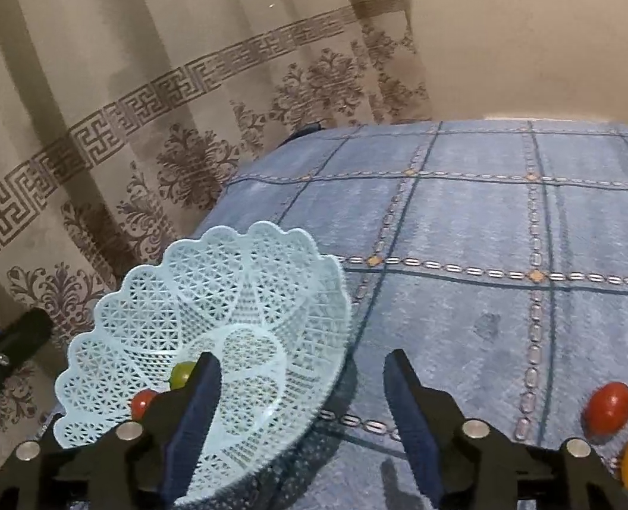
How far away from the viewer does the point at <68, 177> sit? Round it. 34 cm.
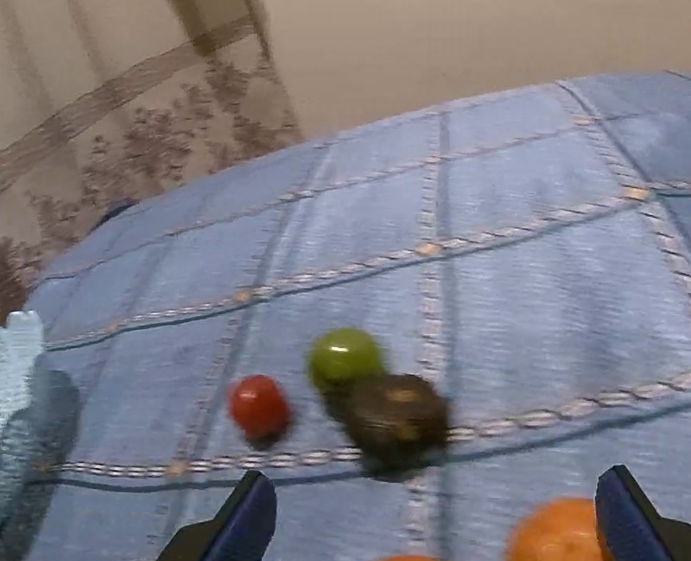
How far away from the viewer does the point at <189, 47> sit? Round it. 100 cm.
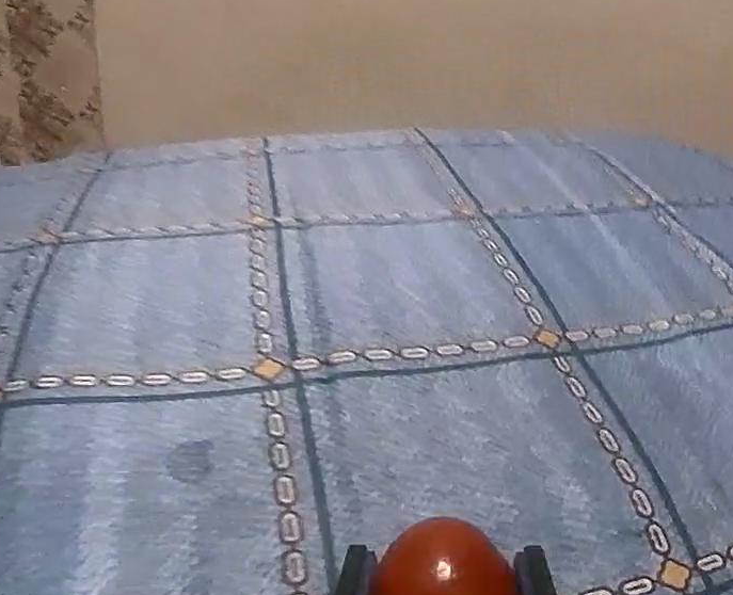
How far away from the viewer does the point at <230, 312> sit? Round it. 31 cm.
